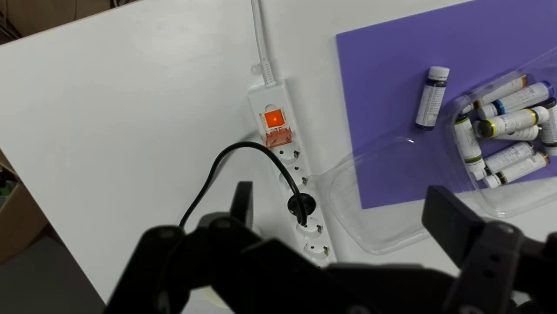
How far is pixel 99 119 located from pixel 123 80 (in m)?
0.07

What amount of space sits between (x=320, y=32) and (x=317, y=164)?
0.18 meters

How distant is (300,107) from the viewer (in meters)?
0.43

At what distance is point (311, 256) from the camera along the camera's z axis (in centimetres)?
51.0

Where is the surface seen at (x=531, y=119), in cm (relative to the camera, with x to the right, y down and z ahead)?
(30.7, -4.8, 39.0)

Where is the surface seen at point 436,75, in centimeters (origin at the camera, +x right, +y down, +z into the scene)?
(19.2, -10.2, 39.2)

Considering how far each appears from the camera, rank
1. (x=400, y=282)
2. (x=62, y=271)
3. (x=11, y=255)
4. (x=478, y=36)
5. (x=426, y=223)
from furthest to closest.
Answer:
(x=62, y=271) → (x=11, y=255) → (x=478, y=36) → (x=426, y=223) → (x=400, y=282)

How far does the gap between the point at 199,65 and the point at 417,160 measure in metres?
0.33

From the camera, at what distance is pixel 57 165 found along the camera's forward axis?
480 millimetres

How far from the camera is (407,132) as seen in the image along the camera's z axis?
0.44m

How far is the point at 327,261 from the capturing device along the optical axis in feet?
1.70

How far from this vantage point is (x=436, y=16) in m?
0.38

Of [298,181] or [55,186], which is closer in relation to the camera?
[298,181]

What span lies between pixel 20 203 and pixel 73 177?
85.0 centimetres

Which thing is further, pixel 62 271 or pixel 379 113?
pixel 62 271

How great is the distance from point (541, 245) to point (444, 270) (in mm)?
490

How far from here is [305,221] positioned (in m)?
0.45

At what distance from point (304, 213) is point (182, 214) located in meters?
0.20

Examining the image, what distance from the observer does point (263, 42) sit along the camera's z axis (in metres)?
0.40

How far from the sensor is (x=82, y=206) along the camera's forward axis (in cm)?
50.8

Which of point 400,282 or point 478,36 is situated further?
point 478,36

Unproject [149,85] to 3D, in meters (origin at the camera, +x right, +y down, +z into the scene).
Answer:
(-0.174, -0.097, 0.426)

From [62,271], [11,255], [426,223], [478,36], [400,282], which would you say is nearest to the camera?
[400,282]
